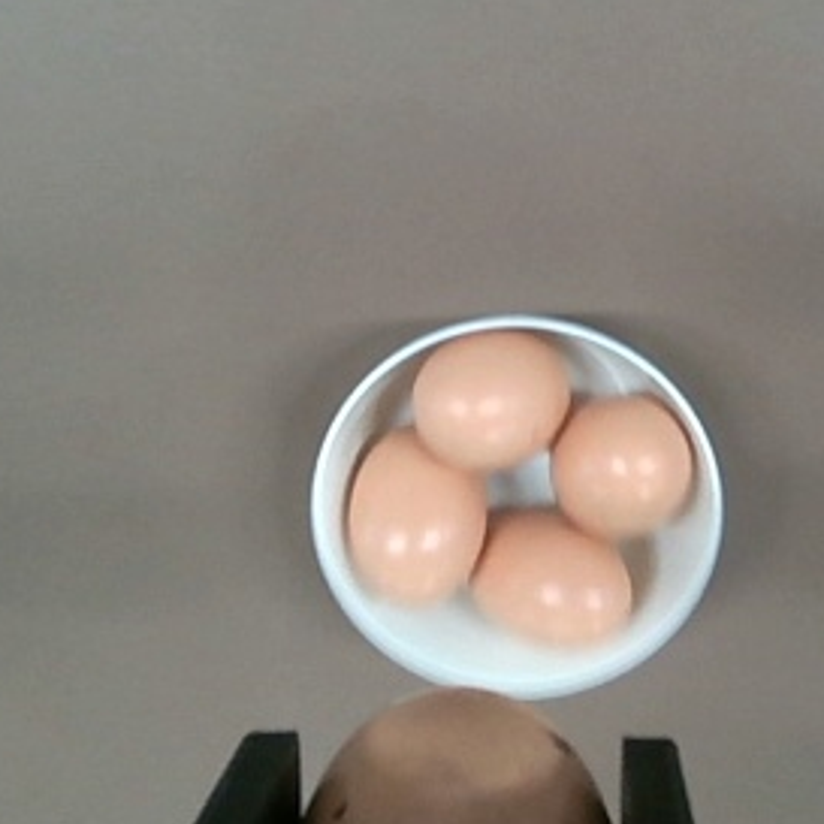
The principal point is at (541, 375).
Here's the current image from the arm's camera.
Input: camera frame is x right, y down, z forward. where is the brown egg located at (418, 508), in meters?
Output: (-0.036, 0.039, 0.343)
